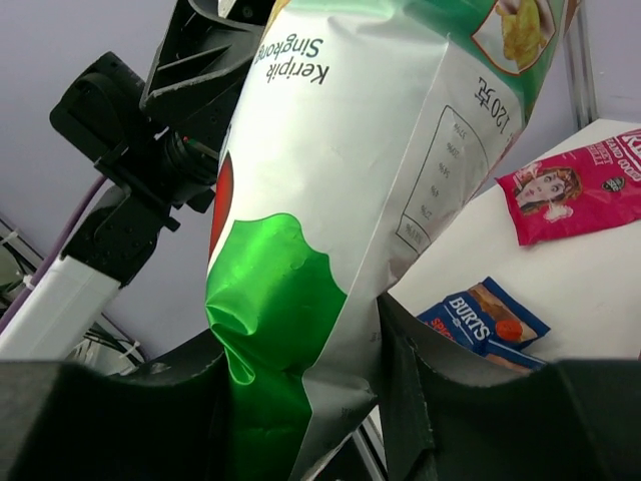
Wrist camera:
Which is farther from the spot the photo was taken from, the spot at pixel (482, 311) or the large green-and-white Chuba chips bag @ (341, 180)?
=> That would be the spot at pixel (482, 311).
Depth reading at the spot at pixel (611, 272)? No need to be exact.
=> Somewhere near 51 centimeters.
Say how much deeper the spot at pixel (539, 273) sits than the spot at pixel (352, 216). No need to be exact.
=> 47 centimeters farther.
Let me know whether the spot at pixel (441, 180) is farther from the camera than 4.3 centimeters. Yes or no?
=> Yes.
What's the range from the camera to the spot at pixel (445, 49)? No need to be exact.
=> Estimated at 9 centimeters.
